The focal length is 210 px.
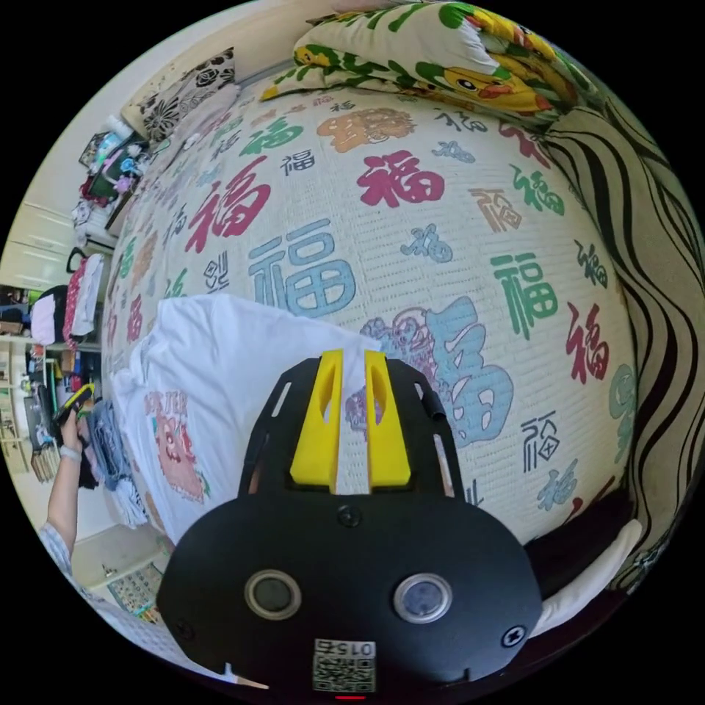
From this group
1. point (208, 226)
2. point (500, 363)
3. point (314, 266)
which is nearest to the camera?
point (500, 363)

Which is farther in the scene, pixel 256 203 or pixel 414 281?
pixel 256 203

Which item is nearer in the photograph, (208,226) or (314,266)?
(314,266)

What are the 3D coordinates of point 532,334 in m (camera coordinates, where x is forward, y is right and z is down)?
(0.166, 0.185, -0.025)

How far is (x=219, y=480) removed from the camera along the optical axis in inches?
9.12

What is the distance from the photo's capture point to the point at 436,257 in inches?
7.25

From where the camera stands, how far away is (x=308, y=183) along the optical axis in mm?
214

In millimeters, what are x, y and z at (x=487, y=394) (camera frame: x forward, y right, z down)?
(172, 128, 35)

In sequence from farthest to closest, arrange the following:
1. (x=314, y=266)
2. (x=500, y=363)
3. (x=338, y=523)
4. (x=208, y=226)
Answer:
(x=208, y=226) → (x=314, y=266) → (x=500, y=363) → (x=338, y=523)

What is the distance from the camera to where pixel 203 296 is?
0.237 metres

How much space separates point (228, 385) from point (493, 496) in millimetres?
337

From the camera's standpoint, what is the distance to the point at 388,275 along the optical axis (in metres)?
0.192

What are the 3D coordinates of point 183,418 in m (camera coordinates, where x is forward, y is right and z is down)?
(0.246, -0.265, 0.094)

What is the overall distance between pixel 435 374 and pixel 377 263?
122 mm

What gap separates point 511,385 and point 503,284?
10.2 cm

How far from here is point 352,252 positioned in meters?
0.199

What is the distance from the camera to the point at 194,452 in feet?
0.795

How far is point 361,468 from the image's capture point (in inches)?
7.53

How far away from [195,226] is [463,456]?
51.4cm

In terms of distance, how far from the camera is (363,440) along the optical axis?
0.192 m

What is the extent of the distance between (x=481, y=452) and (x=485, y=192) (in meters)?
0.304

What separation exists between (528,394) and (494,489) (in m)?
0.108

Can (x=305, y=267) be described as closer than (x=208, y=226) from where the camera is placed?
Yes
